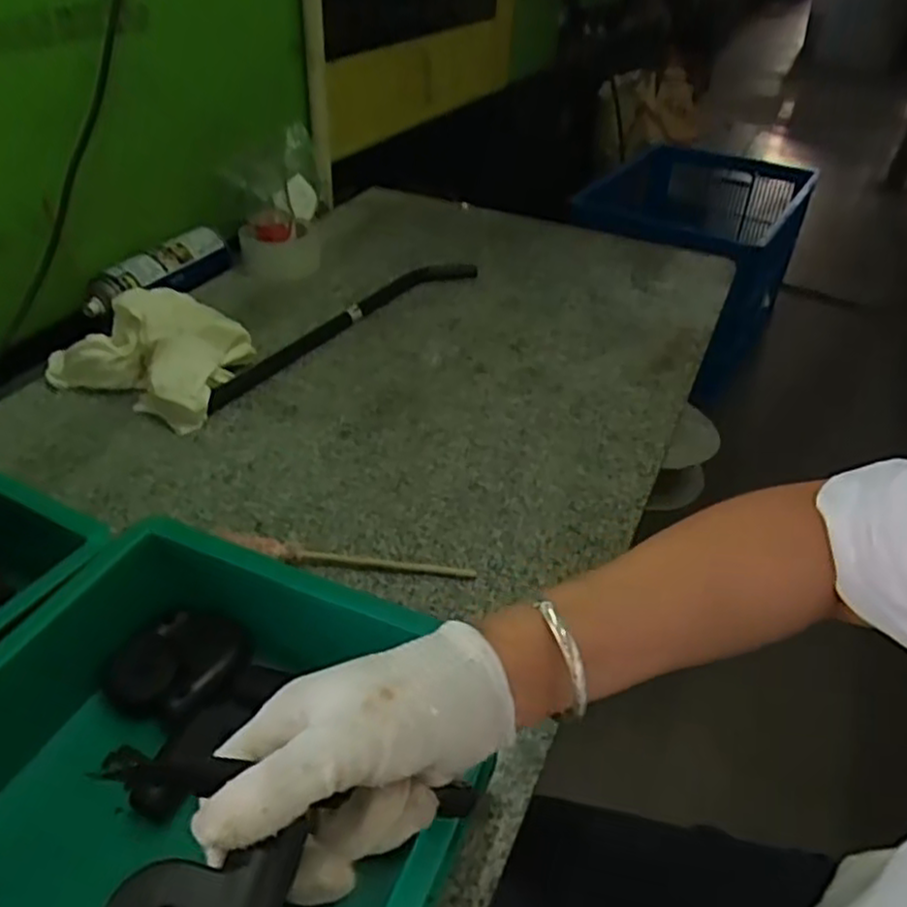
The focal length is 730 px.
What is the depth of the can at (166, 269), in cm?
90.2
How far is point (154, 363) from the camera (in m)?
0.700
